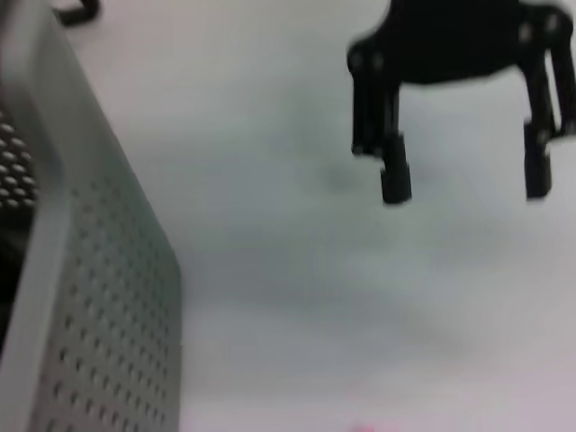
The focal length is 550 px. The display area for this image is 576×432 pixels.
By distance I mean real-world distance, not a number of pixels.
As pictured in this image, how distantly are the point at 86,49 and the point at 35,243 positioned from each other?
325 millimetres

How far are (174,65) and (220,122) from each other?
2.87 inches

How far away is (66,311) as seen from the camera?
0.162 m

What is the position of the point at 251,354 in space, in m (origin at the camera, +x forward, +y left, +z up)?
(0.287, 0.016, -0.070)

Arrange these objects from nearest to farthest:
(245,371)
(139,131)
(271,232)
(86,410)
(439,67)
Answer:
(86,410) → (439,67) → (245,371) → (271,232) → (139,131)

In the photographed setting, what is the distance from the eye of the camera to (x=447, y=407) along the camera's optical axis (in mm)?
263

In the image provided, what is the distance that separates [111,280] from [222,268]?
12.0cm

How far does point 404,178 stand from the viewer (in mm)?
239

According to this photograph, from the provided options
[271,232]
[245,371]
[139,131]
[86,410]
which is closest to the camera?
[86,410]

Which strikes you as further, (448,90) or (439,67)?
(448,90)

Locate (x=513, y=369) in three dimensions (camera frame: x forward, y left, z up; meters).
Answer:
(0.268, -0.112, -0.073)

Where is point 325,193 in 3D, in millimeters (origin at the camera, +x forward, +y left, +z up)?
(335, -27, 16)

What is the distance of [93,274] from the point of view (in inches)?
7.27

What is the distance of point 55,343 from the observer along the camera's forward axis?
0.154 m

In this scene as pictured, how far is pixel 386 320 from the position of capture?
288 millimetres

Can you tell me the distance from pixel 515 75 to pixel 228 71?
7.79 inches

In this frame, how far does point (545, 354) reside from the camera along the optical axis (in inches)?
10.63

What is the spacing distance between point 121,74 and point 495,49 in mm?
292

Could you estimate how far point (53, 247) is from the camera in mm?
152

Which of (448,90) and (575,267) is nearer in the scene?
(575,267)

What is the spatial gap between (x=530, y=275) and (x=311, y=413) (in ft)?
0.445

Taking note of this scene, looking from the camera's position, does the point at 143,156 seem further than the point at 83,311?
Yes

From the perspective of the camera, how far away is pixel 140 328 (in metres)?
0.222
